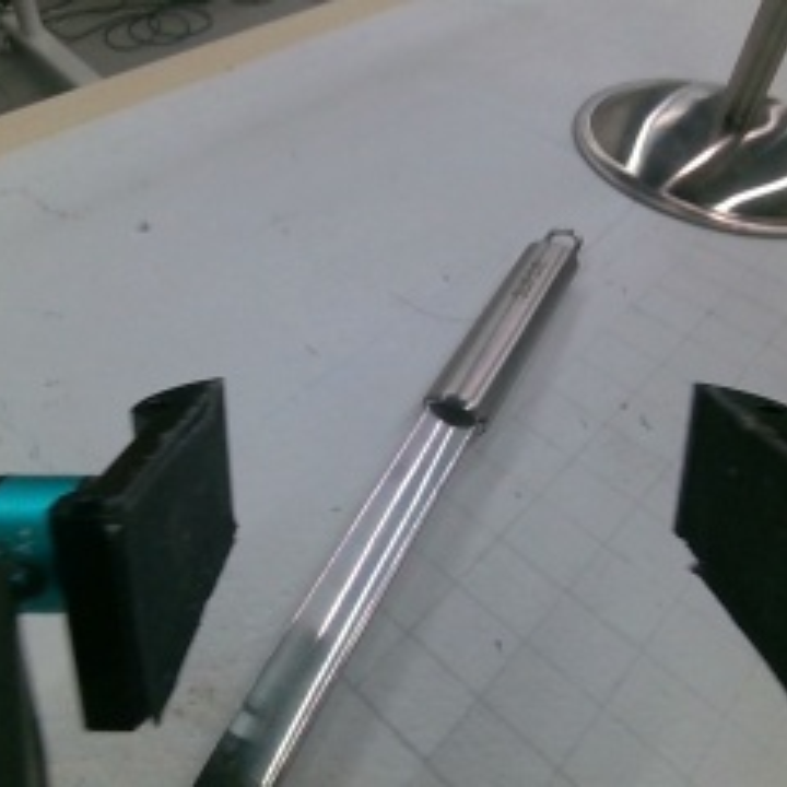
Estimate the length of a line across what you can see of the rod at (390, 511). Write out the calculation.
Physical span ≈ 1.6 cm
Edge pixels: (369, 499), (417, 527)
Span in pixels = √((417 − 369)² + (527 − 499)²) = 56 px
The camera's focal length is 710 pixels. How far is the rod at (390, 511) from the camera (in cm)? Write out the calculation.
Distance from the camera = focal length × physical span / span in pixels = 710 × 1.6 / 56 = 20.3 cm
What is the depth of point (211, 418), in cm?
9.4
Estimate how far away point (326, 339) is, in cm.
25.6
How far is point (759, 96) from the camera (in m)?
0.336
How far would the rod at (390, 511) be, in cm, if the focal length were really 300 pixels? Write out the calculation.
Distance from the camera = focal length × physical span / span in pixels = 300 × 1.6 / 56 = 8.6 cm
